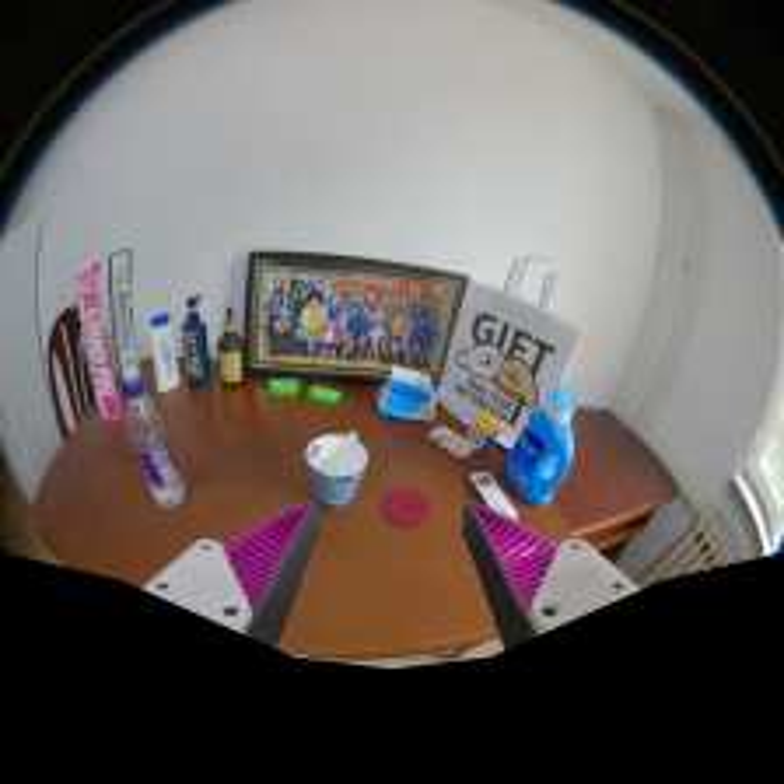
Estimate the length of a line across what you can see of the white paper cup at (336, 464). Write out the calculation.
Real span ≈ 12.2 cm
Edges: (336, 435), (336, 509)
Span in pixels = 509 - 435 = 74 px
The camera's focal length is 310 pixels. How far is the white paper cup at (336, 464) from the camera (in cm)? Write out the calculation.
Depth = focal length * real span / span in pixels = 310 * 12.2 / 74 = 51.1 cm
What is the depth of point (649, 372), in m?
1.029
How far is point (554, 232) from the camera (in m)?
0.821
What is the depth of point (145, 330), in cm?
73.5
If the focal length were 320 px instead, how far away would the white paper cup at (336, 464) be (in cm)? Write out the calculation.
Depth = focal length * real span / span in pixels = 320 * 12.2 / 74 = 52.8 cm
